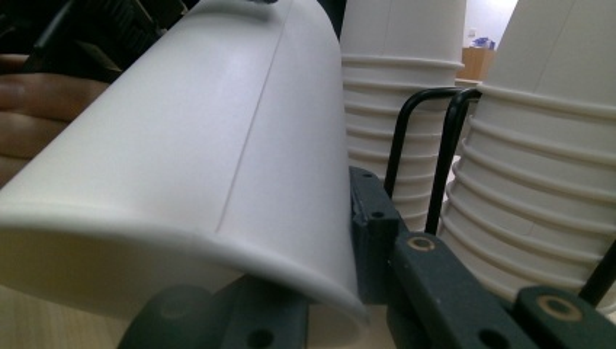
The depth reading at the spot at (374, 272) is 75 mm.
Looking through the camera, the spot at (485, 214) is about 150 mm away.
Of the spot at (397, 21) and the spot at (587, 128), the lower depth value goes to the spot at (587, 128).
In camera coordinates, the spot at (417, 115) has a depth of 191 mm.
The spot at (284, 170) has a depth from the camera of 70 mm.
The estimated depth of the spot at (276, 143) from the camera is 73 mm.
